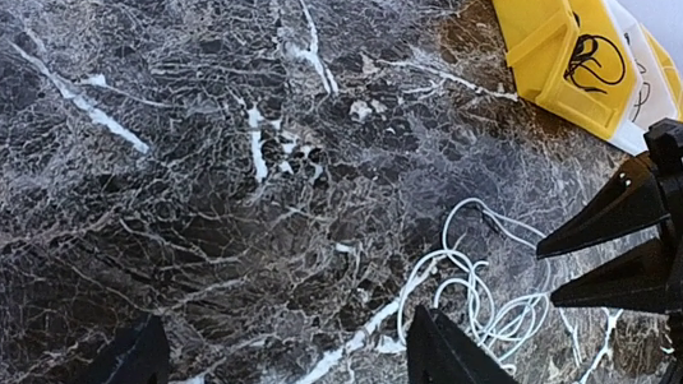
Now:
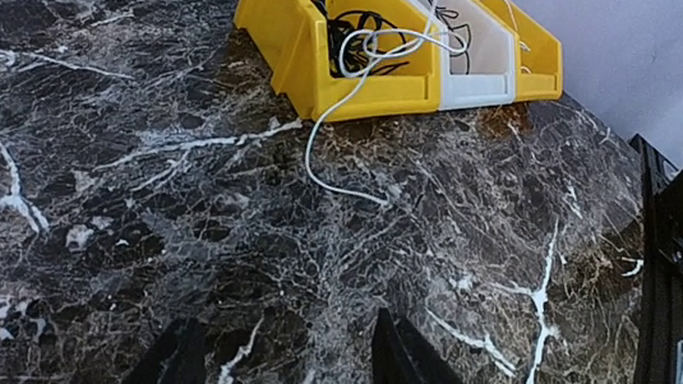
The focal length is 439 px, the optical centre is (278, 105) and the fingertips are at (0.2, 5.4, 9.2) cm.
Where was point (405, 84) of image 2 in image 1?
[597, 107]
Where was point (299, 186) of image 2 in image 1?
[507, 146]
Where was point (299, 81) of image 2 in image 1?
[534, 66]
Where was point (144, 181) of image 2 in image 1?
[412, 89]
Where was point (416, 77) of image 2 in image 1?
[607, 107]
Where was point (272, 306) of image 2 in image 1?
[473, 228]
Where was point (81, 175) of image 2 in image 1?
[367, 60]
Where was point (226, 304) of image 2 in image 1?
[447, 211]
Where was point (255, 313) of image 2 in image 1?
[462, 227]
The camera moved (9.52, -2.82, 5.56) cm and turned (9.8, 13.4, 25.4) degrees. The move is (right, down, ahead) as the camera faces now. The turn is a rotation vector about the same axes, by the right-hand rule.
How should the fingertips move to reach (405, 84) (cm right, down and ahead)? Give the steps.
Same point in image 1: (597, 107)
Lens distortion: too large to triangulate
Depth ~ 31.9 cm
Right of the camera ~ 9.5 cm
Down from the camera ~ -1.5 cm
Offset = (right, down, depth) - fingertips = (9.5, -1.5, 31.9) - (0.2, 5.4, 9.2) = (9.3, -6.9, 22.7) cm
Would closing now pinch that exact spot? no
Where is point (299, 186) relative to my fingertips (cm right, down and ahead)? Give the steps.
Same point in image 1: (507, 146)
Lens distortion: too large to triangulate
Depth ~ 26.8 cm
Right of the camera = (x - centre x) * depth / focal length = (299 - 278) * 26.8 / 439 = 1.3 cm
Down from the camera = (y - centre y) * depth / focal length = (186 - 105) * 26.8 / 439 = 4.9 cm
Offset = (right, down, depth) - fingertips = (1.3, 4.9, 26.8) - (0.2, 5.4, 9.2) = (1.1, -0.5, 17.6) cm
Would closing now pinch that exact spot? no
